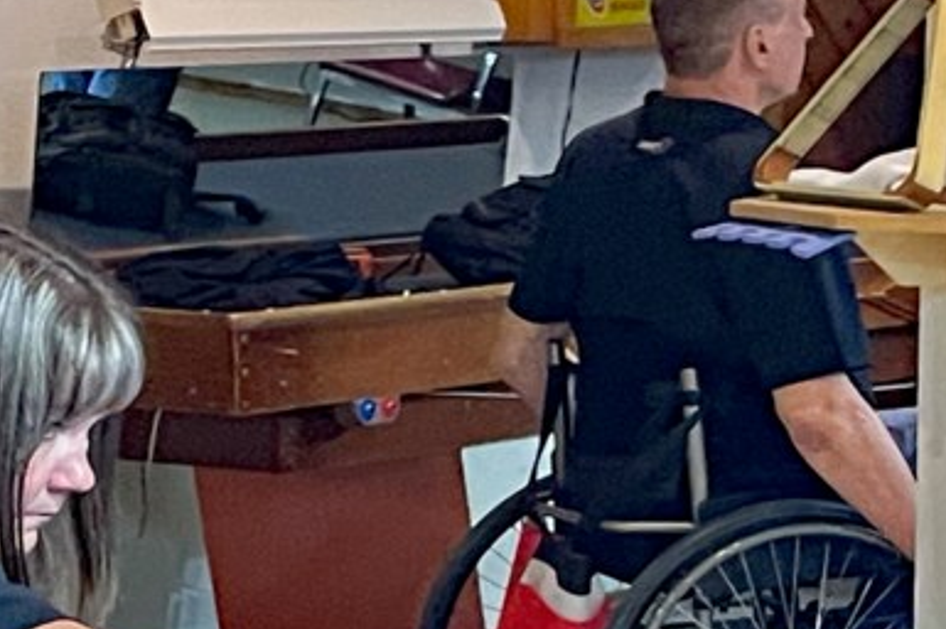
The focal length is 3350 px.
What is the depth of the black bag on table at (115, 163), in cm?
550.8
